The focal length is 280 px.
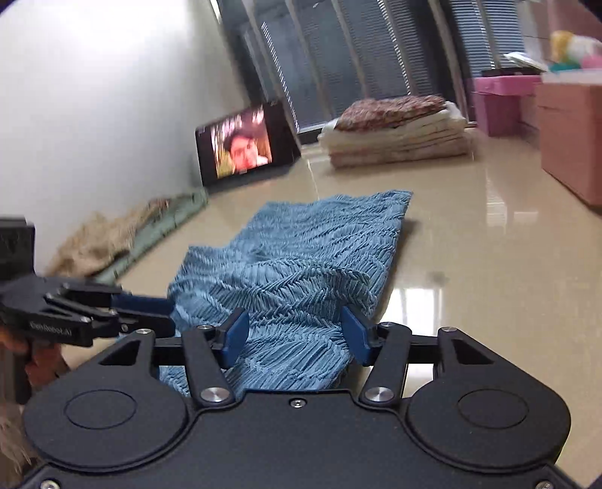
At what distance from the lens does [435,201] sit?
0.290 meters

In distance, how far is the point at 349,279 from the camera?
162mm

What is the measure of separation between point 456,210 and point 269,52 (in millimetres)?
767

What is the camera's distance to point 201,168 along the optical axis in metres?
0.779

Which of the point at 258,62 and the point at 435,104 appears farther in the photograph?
the point at 258,62

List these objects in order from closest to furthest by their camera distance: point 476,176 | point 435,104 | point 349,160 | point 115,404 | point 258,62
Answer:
point 115,404
point 476,176
point 435,104
point 349,160
point 258,62

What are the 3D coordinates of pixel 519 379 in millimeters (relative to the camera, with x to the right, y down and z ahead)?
(56, 34, 47)

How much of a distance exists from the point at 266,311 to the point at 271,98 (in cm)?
85.0

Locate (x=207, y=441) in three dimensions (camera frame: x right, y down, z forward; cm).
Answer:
(-1.6, 3.5, 3.8)

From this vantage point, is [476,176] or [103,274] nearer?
[476,176]

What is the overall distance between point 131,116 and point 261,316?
72.0 cm

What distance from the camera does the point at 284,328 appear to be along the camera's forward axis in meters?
0.160

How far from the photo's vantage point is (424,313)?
0.530ft

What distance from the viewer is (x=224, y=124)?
734mm

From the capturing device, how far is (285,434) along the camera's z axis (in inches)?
1.65

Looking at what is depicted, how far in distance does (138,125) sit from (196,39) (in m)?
0.442

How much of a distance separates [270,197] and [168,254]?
20.0 centimetres

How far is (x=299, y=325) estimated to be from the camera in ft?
0.528

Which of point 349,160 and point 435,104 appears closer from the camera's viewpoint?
point 435,104

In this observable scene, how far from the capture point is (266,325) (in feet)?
0.539

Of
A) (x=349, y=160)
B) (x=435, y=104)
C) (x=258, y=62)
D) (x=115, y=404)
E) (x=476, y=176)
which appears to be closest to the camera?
(x=115, y=404)

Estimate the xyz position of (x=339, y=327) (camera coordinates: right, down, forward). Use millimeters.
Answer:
(24, 49, 157)

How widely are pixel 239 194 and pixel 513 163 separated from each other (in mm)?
527
